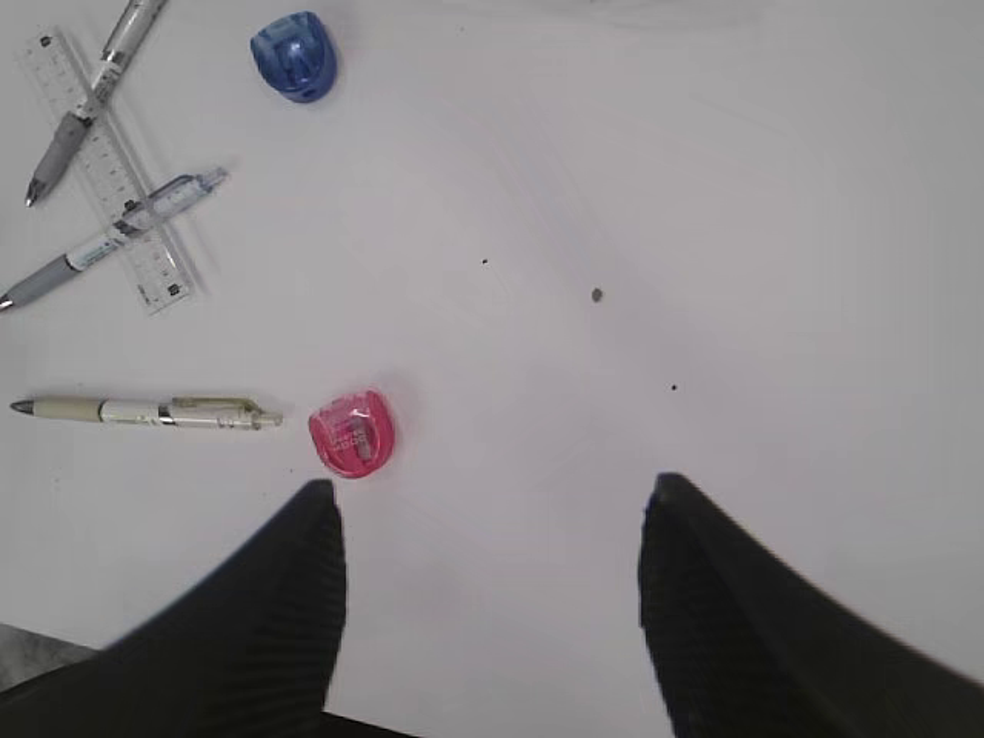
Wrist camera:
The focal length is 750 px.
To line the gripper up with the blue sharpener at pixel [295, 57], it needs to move 89 mm left.
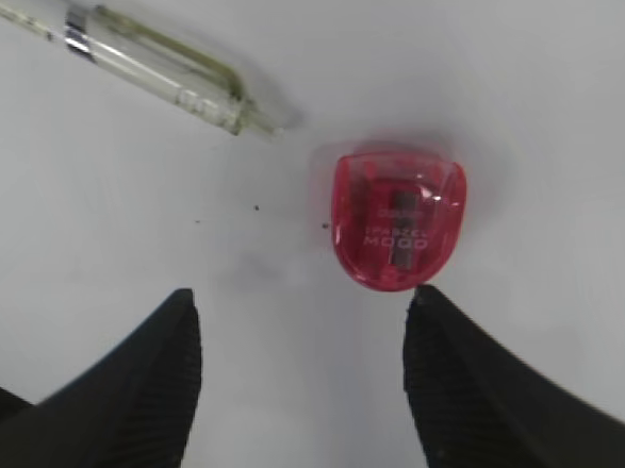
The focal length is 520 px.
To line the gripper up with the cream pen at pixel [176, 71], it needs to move 33 mm left.
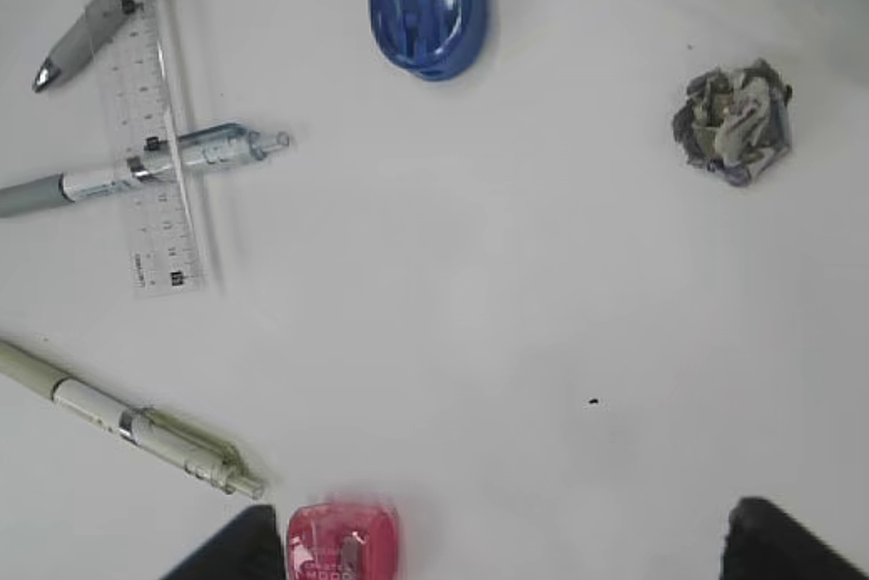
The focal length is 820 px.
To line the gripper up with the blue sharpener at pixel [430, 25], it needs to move 18 mm left.
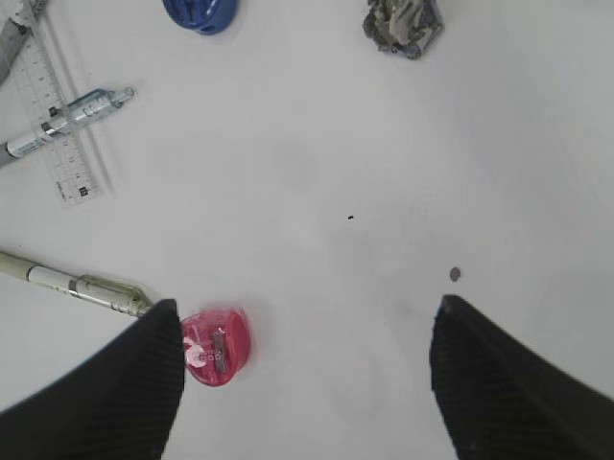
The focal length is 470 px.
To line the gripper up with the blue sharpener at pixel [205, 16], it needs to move 46 mm left.
